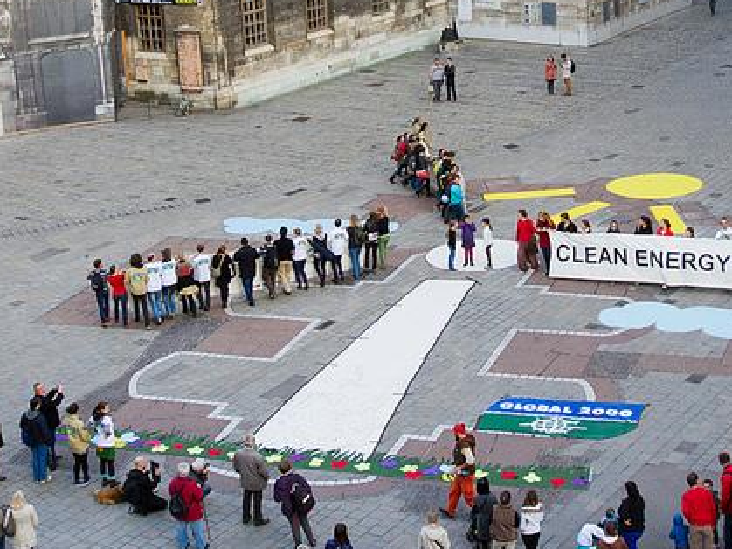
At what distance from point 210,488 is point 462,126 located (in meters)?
27.3

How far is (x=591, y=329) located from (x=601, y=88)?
80.5 ft

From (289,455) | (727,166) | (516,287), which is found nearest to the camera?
(289,455)

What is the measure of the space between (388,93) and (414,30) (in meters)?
8.40

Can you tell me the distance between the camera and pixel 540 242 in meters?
36.0

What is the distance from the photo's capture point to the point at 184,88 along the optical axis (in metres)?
55.4

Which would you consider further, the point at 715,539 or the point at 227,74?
the point at 227,74

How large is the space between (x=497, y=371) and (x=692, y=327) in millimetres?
4155

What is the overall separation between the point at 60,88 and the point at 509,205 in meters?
17.3

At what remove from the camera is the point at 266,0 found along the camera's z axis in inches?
2241

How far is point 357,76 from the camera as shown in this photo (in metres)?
60.2

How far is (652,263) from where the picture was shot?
34.7 meters

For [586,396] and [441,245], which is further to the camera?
[441,245]

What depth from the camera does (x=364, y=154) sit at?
48134mm

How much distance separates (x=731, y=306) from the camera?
33.4m

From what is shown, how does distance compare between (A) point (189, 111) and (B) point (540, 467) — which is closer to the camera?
(B) point (540, 467)

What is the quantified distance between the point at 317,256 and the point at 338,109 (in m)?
19.0

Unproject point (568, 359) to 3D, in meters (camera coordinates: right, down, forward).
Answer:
(3.64, 1.52, 31.12)

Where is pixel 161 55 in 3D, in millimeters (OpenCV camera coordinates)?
(-6495, -6980, 55934)

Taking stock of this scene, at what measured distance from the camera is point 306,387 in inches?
1208

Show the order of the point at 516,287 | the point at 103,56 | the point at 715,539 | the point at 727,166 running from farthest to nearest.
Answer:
the point at 103,56 → the point at 727,166 → the point at 516,287 → the point at 715,539

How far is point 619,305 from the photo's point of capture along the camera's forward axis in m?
34.0

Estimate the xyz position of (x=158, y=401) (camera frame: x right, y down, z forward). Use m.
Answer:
(-3.62, 2.21, 30.54)
